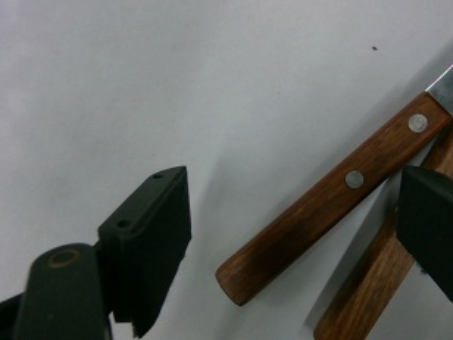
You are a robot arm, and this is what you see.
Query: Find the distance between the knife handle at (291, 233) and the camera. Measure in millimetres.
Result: The depth is 116 millimetres.
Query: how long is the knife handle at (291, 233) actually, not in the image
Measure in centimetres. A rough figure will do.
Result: I make the knife handle at (291, 233) about 10 centimetres.
